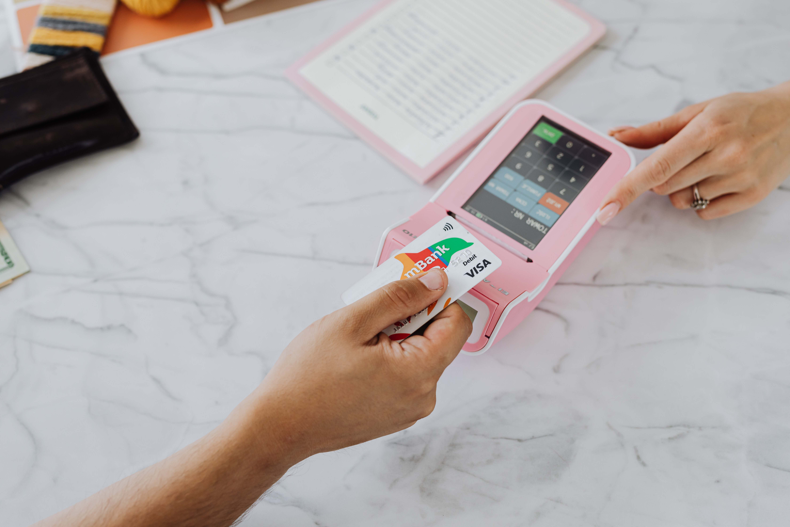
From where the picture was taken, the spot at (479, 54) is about 515 millimeters away.
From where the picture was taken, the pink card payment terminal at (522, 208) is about 421 millimeters away.
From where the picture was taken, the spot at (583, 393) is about 416 millimeters away.
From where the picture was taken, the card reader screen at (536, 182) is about 430 millimeters away.
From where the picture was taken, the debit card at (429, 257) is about 378 millimeters away.
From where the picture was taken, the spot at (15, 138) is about 457 millimeters away.
